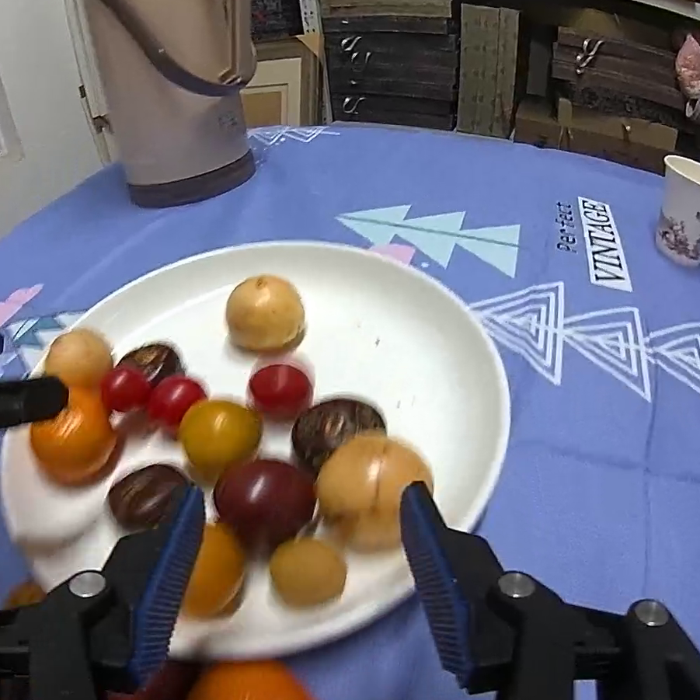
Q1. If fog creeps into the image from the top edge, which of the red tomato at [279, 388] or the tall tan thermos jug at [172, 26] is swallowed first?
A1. the tall tan thermos jug

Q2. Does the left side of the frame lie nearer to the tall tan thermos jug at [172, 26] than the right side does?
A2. yes

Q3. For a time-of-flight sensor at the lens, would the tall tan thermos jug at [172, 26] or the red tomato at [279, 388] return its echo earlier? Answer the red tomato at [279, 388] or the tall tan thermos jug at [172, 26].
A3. the red tomato

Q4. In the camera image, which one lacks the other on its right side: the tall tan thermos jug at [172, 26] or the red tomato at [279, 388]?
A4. the red tomato

